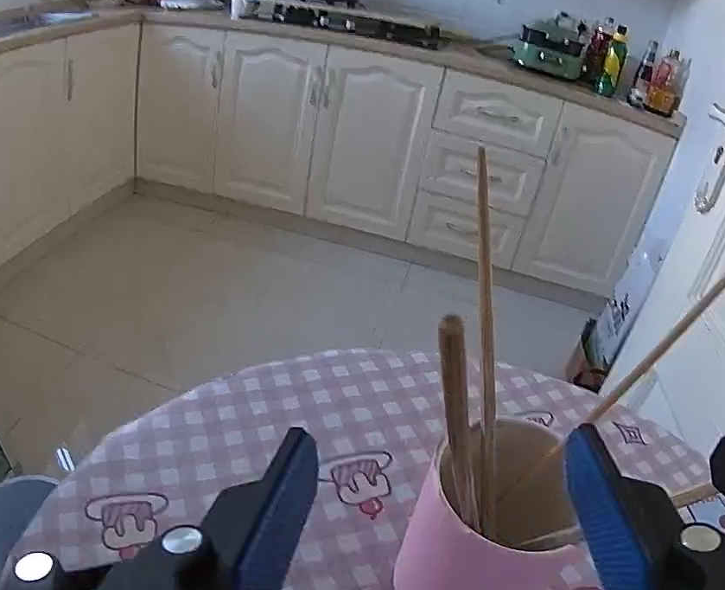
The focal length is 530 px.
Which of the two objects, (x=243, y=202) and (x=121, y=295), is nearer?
(x=121, y=295)

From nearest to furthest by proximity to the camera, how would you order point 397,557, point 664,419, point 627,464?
point 397,557 < point 627,464 < point 664,419

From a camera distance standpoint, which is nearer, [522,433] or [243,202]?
[522,433]

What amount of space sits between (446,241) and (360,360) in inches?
60.72

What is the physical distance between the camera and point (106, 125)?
5.932 feet

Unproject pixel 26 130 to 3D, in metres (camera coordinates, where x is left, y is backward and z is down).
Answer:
(1.087, -1.391, -0.510)

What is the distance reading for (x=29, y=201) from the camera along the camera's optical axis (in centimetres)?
152.0

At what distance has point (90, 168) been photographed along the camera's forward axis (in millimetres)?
1796

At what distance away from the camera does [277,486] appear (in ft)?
0.317

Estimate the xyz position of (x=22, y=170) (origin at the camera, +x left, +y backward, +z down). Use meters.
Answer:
(1.117, -1.443, -0.393)

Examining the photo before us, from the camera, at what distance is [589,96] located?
151.7 cm

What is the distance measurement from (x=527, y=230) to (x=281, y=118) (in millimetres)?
967

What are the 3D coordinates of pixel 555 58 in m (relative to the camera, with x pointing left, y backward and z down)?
(-0.628, -1.598, -0.809)

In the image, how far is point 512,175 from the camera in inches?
67.69

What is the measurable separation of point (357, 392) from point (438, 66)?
1468mm

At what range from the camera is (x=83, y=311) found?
4.824 feet

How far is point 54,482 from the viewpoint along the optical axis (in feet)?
2.437

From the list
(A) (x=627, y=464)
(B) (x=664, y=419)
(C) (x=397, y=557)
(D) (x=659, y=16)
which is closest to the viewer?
(C) (x=397, y=557)

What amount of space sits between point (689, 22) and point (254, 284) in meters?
1.812

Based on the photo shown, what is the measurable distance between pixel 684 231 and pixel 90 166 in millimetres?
1915

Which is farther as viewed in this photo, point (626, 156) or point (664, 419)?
point (626, 156)

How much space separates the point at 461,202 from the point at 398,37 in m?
0.642

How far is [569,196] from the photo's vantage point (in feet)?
5.565
